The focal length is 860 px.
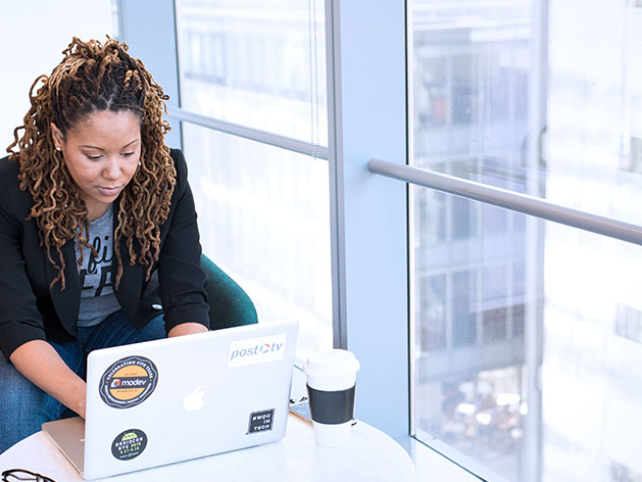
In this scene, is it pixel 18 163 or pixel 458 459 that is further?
pixel 458 459

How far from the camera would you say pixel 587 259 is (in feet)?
5.79

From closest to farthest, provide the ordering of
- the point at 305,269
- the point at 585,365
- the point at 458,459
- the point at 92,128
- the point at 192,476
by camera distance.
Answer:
the point at 192,476 → the point at 92,128 → the point at 585,365 → the point at 458,459 → the point at 305,269

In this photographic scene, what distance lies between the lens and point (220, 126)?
9.22ft

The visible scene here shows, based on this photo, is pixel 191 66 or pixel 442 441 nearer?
pixel 442 441

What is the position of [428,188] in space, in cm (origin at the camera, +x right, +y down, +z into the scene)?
(26, -13, 210)

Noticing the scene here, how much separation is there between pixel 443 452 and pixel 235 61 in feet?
5.50

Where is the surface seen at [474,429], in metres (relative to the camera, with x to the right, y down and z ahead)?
(0.38, 0.47, 2.14)

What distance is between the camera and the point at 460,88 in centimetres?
200

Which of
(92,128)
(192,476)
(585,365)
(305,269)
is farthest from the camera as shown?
(305,269)

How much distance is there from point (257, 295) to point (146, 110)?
167 cm

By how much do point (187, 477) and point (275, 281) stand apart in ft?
6.33

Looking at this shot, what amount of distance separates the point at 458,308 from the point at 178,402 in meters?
1.05

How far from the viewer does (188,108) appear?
3.45m

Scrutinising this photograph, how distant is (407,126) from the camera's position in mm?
2103

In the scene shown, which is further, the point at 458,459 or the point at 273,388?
the point at 458,459

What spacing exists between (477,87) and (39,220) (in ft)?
3.26

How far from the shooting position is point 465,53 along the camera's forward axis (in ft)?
6.47

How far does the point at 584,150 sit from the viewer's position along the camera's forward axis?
1717 millimetres

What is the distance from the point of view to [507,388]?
6.60ft

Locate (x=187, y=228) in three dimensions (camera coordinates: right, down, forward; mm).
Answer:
(-279, -27, 1788)

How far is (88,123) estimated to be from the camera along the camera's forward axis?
1534mm

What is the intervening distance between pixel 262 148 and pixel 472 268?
1249 mm
